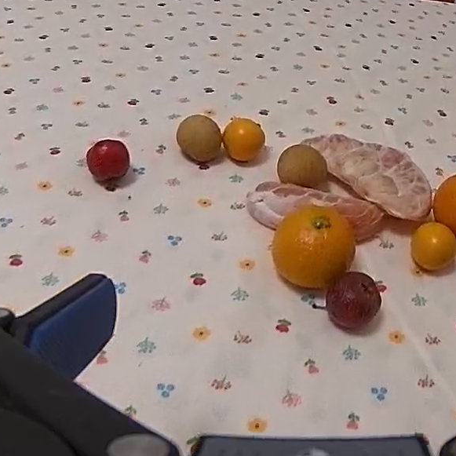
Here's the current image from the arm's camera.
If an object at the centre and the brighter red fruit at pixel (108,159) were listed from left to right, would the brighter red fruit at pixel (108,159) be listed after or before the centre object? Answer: before
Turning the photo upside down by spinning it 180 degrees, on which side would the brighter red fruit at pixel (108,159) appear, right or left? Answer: right
